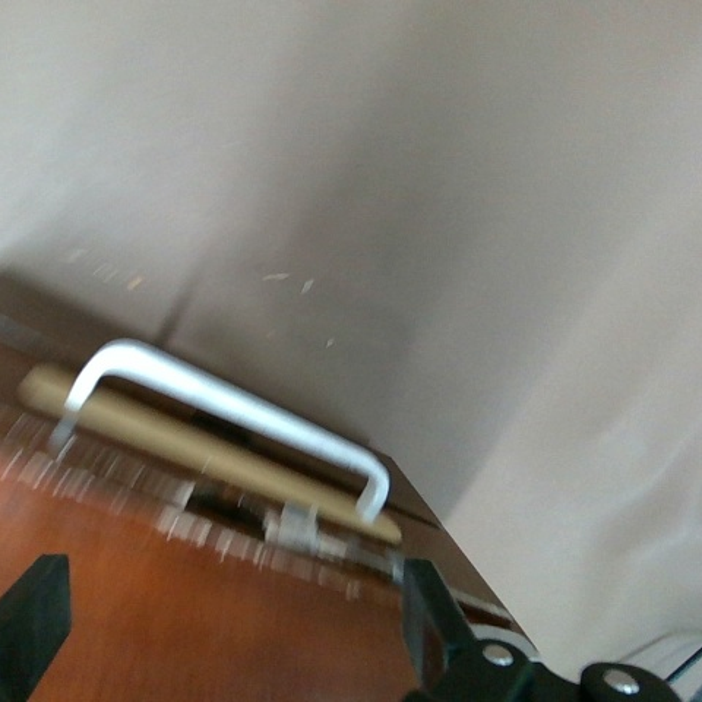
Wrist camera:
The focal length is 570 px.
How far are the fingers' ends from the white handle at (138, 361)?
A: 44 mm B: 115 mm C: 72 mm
B
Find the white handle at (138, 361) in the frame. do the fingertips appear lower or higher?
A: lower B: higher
A
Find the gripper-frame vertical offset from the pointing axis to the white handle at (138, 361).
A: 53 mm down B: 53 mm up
B
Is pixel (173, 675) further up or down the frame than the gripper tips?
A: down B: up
A
